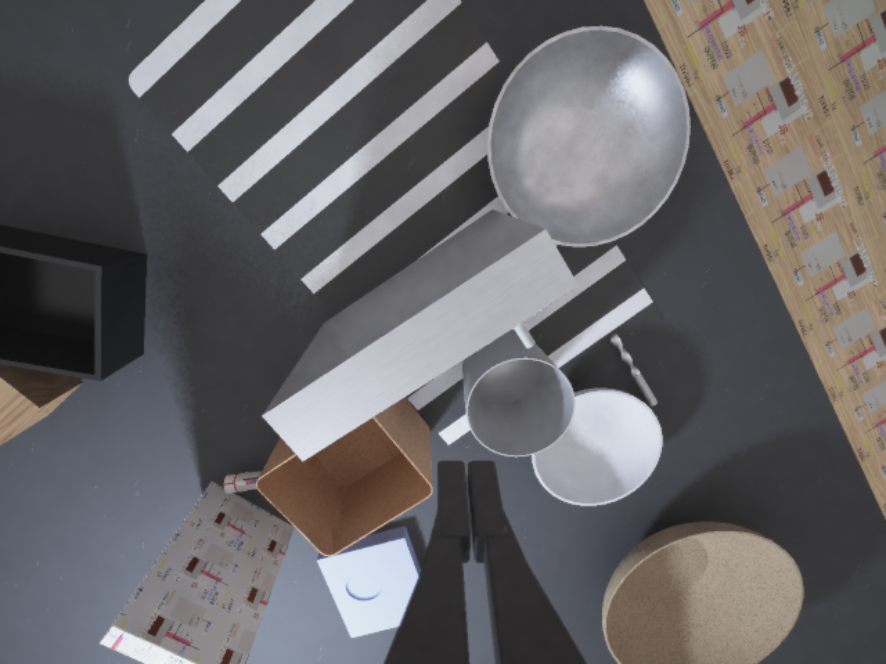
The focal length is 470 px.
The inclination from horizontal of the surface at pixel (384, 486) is 90°.
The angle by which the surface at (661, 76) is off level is 67°.
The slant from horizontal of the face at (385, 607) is 0°.
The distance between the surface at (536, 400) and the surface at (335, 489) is 26.2 cm.
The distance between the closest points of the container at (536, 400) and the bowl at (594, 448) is 1.4 cm.
